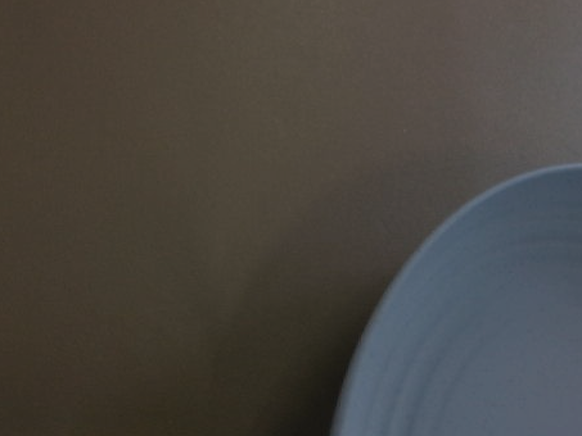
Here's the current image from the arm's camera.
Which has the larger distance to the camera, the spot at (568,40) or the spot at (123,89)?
The spot at (568,40) is the more distant one.
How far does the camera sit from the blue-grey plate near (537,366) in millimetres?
Estimated at 212 mm.
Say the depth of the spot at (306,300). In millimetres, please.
I'd say 198 mm.
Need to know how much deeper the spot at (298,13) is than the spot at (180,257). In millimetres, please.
The spot at (298,13) is 36 mm farther back.
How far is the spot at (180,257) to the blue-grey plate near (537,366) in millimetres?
About 130 mm, straight-line.
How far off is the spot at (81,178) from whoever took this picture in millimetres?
Estimated at 186 mm.
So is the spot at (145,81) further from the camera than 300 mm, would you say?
No
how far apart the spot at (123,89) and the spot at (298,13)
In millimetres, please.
~74 mm
